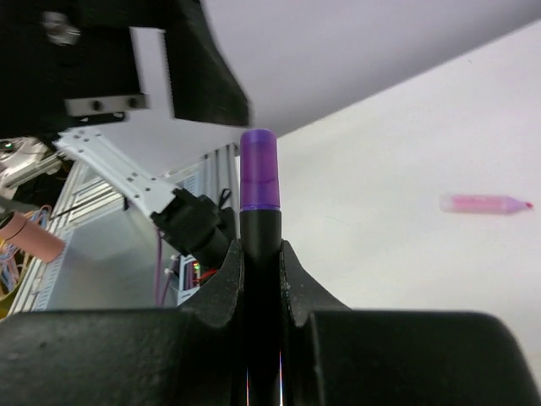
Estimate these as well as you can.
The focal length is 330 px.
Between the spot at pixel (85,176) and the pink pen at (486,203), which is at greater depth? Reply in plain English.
The spot at pixel (85,176) is more distant.
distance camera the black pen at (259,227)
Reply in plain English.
Its depth is about 125 millimetres.
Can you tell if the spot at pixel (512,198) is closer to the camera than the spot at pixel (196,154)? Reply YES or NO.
YES.
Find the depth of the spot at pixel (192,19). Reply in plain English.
Depth: 160 millimetres.
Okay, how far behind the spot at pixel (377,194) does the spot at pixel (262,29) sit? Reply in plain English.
Roughly 92 millimetres.
